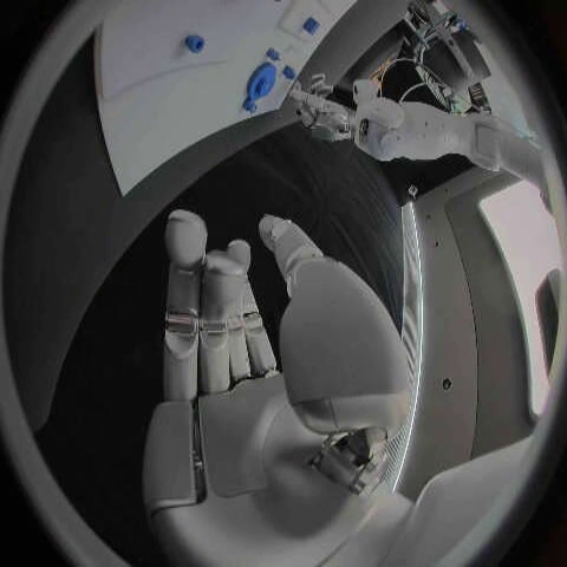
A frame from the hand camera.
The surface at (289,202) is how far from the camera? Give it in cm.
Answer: 79
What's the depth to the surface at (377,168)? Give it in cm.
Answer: 199
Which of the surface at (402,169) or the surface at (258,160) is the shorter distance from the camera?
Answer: surface at (258,160)
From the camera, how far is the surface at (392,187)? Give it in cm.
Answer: 235
